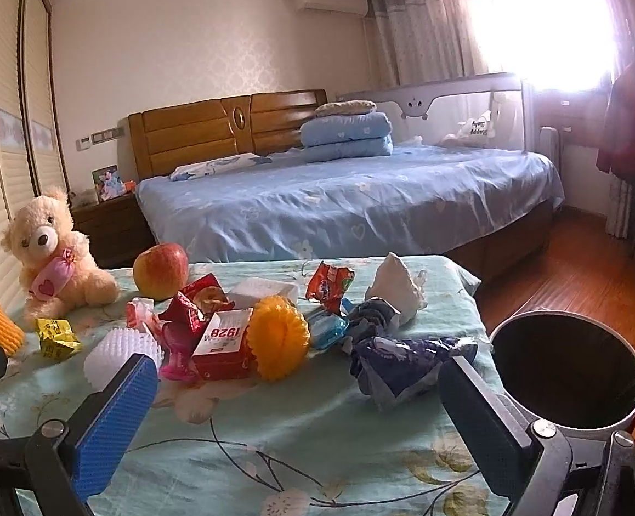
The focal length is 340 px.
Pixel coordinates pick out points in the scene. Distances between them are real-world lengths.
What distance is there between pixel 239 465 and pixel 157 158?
250.3 cm

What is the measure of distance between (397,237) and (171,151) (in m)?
2.10

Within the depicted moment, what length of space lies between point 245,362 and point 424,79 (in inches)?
124.17

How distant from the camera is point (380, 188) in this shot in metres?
0.85

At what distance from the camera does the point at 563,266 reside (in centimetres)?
136.9

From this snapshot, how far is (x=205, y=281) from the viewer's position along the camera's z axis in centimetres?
39.1

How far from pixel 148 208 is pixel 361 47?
2.84 m

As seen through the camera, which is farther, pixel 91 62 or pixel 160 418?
pixel 91 62

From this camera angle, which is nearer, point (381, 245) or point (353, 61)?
point (381, 245)

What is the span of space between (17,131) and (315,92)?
8.080ft

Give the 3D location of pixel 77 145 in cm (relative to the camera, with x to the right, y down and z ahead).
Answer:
(-176.7, -84.7, 194.6)

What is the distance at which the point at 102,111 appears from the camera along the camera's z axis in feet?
6.54

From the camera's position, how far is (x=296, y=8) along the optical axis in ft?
8.47

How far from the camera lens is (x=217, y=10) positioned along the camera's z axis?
224.1 centimetres

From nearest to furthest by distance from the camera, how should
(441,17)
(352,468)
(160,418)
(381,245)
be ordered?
1. (352,468)
2. (160,418)
3. (381,245)
4. (441,17)

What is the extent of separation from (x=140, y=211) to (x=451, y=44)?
2.82 metres

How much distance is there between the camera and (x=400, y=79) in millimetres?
2923

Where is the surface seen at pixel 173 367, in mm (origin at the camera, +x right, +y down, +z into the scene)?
(-145, 111, 308)

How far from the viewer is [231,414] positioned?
25.3cm

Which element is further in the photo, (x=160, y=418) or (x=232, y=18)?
(x=232, y=18)

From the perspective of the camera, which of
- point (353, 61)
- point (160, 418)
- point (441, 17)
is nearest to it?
point (160, 418)

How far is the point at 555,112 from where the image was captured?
1.89 metres

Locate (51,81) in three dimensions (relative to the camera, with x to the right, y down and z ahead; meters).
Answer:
(-1.972, -1.350, 1.687)
